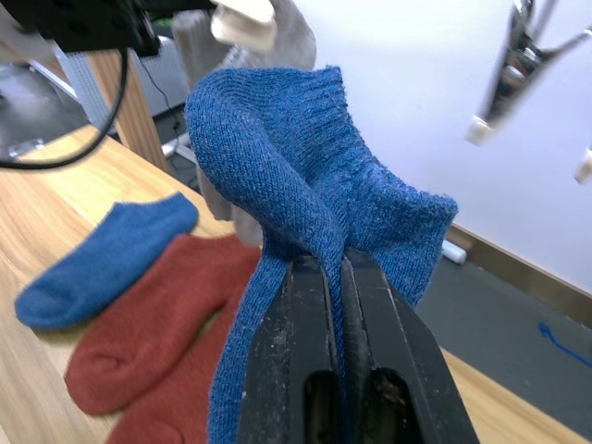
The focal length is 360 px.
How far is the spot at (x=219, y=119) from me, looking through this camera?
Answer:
9.7 centimeters.
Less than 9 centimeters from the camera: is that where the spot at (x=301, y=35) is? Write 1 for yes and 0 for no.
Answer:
0
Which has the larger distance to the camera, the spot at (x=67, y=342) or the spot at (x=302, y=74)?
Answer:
The spot at (x=67, y=342).
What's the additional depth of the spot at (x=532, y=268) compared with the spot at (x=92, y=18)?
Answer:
87.5 centimeters.
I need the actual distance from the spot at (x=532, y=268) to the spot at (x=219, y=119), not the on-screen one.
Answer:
115.4 centimeters.
